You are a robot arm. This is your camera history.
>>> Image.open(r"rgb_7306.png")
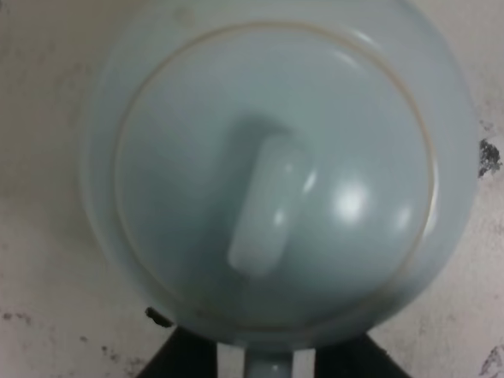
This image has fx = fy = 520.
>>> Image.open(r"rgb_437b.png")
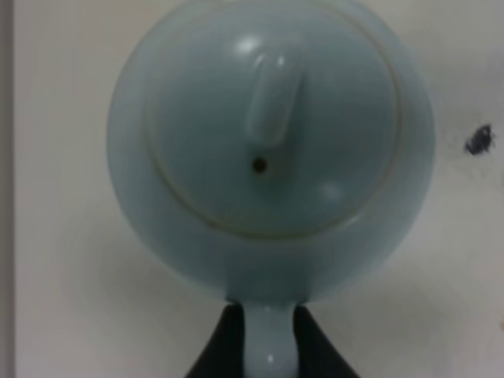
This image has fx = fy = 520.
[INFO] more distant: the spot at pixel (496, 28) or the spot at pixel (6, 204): The spot at pixel (6, 204)
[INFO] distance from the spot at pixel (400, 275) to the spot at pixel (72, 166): 19.8 centimetres
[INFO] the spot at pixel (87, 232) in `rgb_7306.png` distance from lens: 16.4 centimetres
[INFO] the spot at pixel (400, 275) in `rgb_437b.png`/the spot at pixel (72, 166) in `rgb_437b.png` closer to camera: The spot at pixel (400, 275) in `rgb_437b.png`
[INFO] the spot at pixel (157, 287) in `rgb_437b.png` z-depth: 27.6 centimetres
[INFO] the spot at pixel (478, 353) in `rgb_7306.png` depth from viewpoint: 16.4 centimetres
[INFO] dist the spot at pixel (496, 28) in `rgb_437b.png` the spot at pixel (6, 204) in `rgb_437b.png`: 29.5 centimetres
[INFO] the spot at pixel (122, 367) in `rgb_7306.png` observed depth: 17.6 centimetres
